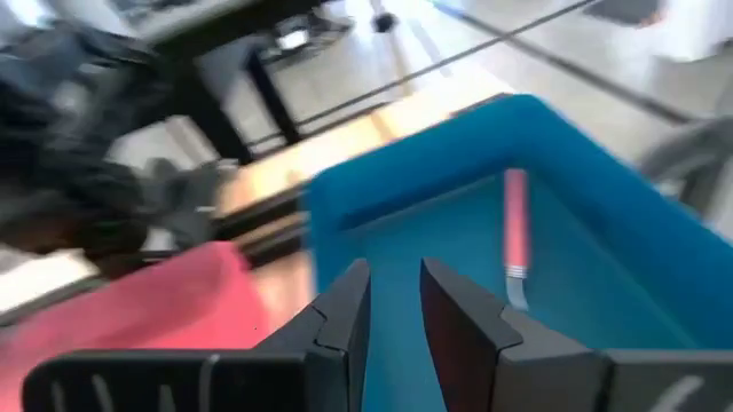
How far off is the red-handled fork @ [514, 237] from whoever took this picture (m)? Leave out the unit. 0.245
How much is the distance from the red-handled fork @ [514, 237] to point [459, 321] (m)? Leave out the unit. 0.187
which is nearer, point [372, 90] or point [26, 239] point [26, 239]
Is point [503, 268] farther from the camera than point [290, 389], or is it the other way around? point [503, 268]
